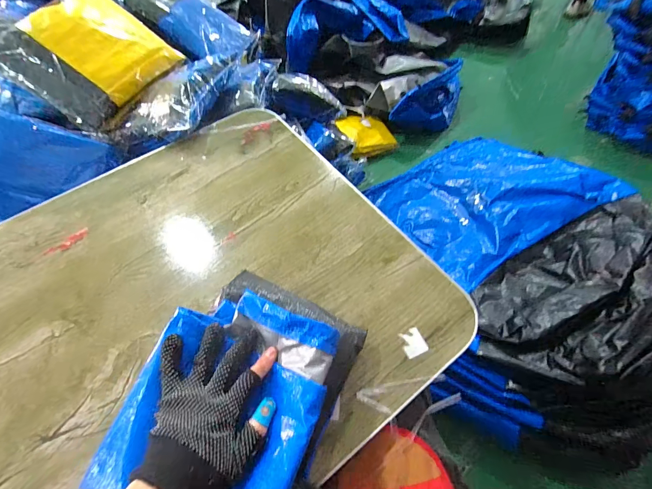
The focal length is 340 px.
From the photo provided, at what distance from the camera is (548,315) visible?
0.714 meters

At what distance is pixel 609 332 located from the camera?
0.655 m

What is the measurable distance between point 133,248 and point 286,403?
351 mm

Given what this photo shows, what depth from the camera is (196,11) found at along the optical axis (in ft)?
2.752

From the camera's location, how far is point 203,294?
1.605 ft

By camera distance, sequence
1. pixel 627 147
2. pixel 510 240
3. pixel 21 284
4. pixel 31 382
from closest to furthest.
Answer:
pixel 31 382 < pixel 21 284 < pixel 510 240 < pixel 627 147

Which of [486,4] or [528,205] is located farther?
[486,4]

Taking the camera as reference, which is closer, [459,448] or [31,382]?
[31,382]

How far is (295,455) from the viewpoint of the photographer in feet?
1.038

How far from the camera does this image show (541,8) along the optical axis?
1690 millimetres

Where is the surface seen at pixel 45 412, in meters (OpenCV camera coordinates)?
(-0.337, 0.201, 0.406)

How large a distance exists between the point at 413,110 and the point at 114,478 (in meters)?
1.265

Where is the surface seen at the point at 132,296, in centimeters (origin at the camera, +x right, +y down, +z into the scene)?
(-27.7, 7.4, 48.3)

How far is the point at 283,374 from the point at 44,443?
29.4cm

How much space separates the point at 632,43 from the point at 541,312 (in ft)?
3.288

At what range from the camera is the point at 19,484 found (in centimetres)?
37.0

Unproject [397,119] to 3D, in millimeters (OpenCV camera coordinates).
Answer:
(260, -454, 1227)

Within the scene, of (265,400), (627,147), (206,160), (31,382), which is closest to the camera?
(265,400)

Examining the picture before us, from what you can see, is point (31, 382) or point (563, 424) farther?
point (563, 424)

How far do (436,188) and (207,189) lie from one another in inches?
28.94

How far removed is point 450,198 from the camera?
1036mm

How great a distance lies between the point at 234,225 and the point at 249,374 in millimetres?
261

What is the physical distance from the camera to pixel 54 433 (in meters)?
0.395
